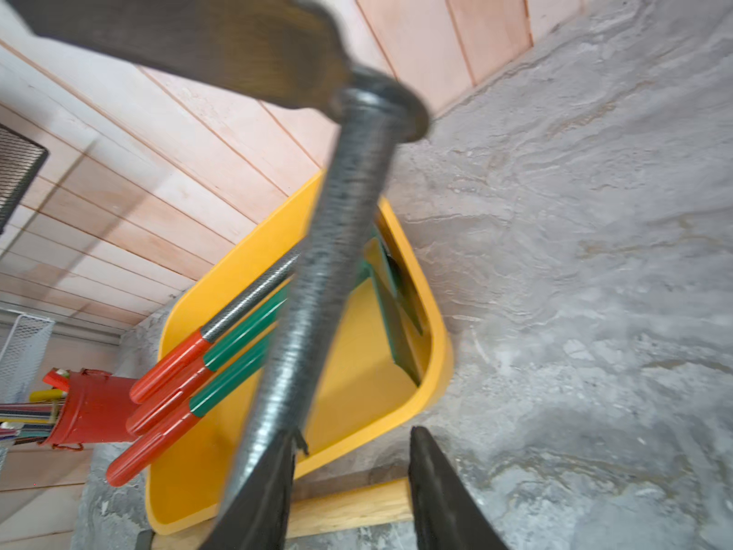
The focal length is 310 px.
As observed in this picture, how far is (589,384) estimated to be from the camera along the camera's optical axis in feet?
0.688

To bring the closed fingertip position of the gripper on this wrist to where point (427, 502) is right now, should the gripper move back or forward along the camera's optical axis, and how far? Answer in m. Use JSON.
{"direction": "back", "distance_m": 0.021}

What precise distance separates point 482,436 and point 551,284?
0.119m

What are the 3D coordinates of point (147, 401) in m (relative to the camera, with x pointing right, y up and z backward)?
(-0.246, -0.132, -0.335)

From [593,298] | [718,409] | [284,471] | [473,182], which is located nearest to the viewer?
[284,471]

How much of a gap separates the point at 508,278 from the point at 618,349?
82 millimetres

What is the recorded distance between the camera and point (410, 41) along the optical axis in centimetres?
32.7

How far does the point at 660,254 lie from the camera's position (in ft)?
0.699

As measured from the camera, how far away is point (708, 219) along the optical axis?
0.676 ft

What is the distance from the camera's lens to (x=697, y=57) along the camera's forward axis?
241 mm

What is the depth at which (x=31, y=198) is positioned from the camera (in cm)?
41.7

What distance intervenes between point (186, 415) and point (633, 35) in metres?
0.532

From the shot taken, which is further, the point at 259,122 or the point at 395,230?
the point at 259,122

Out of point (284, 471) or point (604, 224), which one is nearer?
point (284, 471)

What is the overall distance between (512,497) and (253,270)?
34.4cm

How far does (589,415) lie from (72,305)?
85.2 centimetres

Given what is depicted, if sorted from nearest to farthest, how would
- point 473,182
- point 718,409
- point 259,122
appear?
point 718,409 → point 473,182 → point 259,122

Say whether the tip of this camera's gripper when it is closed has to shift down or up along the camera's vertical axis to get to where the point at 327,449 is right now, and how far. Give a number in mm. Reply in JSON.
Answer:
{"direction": "down", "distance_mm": 66}

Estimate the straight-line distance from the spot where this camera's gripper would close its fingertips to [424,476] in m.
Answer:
0.026

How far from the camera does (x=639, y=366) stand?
20.0 centimetres

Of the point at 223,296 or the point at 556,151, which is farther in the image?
the point at 223,296

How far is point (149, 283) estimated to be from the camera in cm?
59.8

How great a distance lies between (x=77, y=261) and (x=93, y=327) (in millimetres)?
215

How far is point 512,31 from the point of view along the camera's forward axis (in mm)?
331

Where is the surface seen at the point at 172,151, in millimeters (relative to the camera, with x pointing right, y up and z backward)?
(-256, 152, -392)

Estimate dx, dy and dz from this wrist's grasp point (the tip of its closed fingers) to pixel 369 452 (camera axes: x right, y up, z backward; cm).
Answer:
(0.5, -9.8, -18.1)

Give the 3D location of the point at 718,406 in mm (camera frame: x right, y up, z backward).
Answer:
(192, -67, -178)
